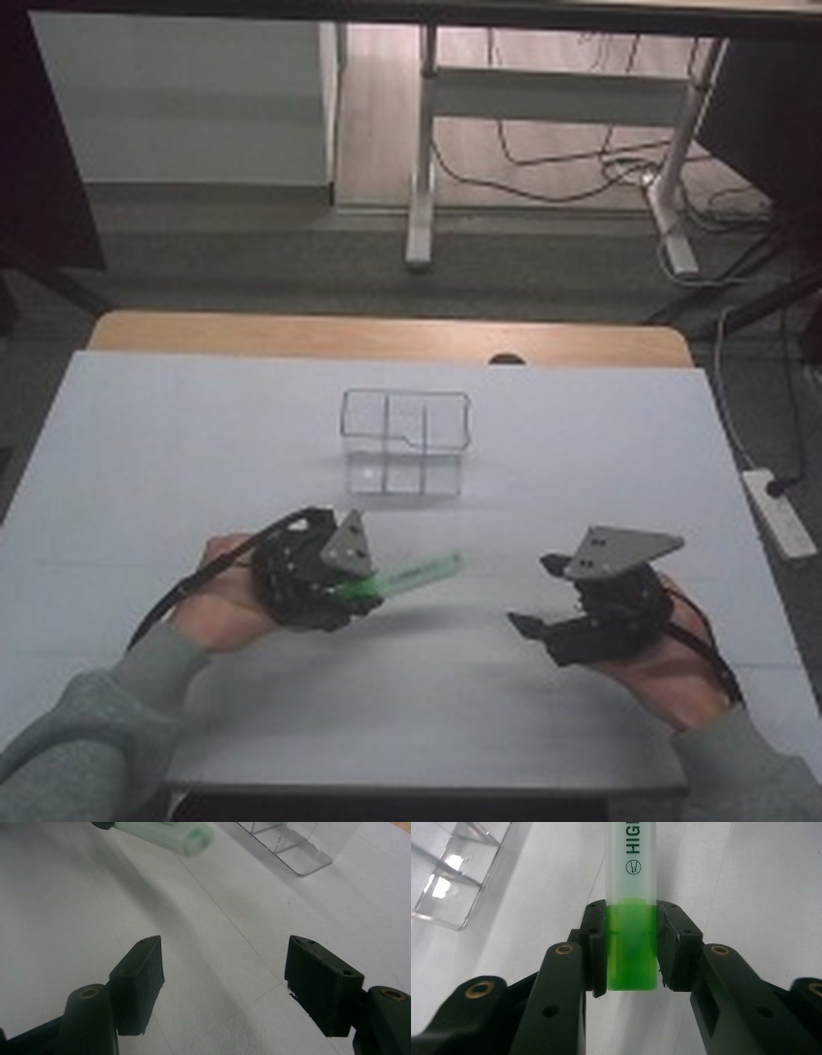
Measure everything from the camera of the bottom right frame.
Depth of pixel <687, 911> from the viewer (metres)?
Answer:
Maybe 0.157 metres.
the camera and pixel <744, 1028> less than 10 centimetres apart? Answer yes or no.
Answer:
Yes.
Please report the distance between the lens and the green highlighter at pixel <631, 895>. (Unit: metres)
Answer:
The green highlighter at pixel <631, 895> sits about 0.090 metres away.
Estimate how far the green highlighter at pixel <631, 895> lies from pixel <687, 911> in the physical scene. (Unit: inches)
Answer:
My estimate is 3.2 inches.
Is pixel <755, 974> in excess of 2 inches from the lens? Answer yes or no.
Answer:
Yes.
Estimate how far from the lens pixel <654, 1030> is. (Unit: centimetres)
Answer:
Roughly 14.2 centimetres.
